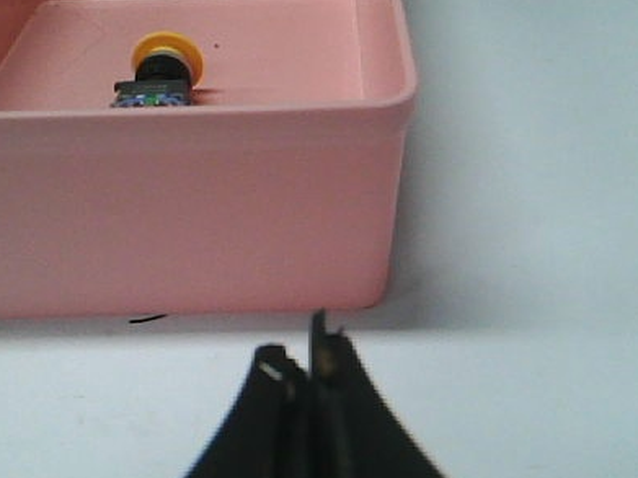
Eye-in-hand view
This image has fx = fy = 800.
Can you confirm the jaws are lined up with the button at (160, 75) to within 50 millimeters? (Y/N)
N
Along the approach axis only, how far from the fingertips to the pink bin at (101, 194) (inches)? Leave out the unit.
6
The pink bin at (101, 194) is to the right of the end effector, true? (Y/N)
N
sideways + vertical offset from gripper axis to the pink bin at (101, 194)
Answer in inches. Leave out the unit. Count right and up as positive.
[-3, -1]
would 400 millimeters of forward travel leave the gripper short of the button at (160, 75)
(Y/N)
N
